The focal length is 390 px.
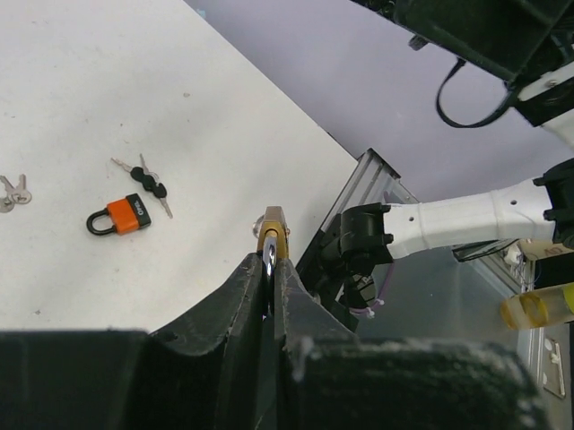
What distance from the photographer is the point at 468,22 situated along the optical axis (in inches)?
5.80

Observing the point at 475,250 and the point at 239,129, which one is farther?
the point at 475,250

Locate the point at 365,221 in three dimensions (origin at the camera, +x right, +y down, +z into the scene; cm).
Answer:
(10.7, 0.9, 53.3)

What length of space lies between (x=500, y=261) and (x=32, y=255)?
93.7 cm

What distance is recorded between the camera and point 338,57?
0.737 metres

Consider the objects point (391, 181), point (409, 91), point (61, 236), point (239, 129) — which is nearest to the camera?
point (61, 236)

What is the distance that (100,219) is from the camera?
1.611ft

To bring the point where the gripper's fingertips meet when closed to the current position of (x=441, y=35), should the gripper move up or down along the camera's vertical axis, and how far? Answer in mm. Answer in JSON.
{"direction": "up", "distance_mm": 87}

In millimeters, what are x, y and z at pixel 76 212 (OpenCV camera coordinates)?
(-263, -3, 481)

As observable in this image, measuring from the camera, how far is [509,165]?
724mm

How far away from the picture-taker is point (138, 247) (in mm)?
502

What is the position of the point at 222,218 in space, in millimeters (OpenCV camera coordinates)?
(-96, 5, 585)

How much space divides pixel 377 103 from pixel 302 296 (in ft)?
2.374

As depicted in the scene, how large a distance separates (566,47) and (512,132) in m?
0.486

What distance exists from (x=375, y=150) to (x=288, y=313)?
78.4 cm

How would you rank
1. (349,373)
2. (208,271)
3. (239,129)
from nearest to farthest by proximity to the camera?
(349,373) < (208,271) < (239,129)

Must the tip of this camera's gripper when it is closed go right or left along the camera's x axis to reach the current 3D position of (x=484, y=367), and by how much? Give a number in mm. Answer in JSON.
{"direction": "right", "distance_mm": 23}

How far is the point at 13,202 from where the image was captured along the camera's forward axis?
44.9 centimetres

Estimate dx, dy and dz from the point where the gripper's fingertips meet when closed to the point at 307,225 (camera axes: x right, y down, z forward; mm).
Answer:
(41, -1, 514)

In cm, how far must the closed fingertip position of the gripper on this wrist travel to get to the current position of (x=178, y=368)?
10.6

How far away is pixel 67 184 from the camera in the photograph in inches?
19.26

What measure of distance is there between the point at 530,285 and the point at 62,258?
3.326 ft

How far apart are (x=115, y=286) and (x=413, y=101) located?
59.6cm

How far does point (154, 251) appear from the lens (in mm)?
510

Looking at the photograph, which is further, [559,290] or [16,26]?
[559,290]

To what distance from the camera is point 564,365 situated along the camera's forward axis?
7.604ft

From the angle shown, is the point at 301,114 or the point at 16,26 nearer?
the point at 16,26
